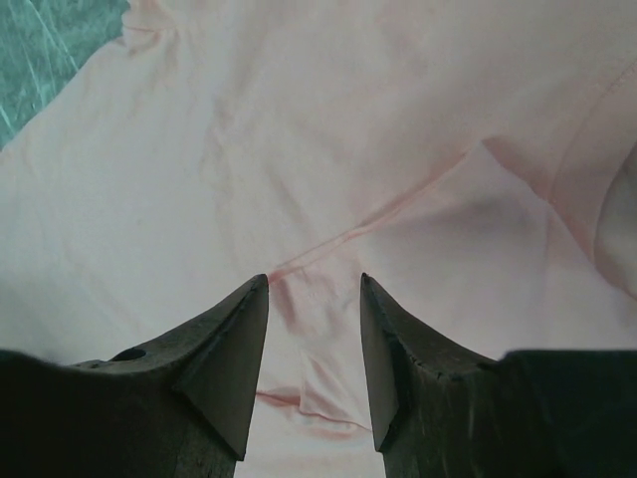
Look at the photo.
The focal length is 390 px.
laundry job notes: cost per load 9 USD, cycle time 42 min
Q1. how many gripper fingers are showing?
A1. There are two gripper fingers showing.

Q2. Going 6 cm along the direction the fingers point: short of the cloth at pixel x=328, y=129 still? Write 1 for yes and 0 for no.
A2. 1

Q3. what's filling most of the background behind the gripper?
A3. It's mostly a pale pinkish fabric with folds and creases in it.

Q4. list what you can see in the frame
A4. pink fabric, black gripper fingers, teal patterned surface

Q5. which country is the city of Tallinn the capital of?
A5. Estonia

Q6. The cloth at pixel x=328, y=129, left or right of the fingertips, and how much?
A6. Right by 0.6 cm.

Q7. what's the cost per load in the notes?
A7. The cost per load is 9 USD.

